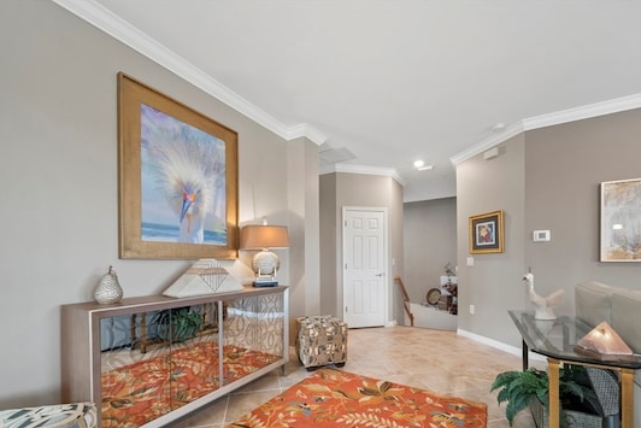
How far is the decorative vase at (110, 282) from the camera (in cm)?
157.8
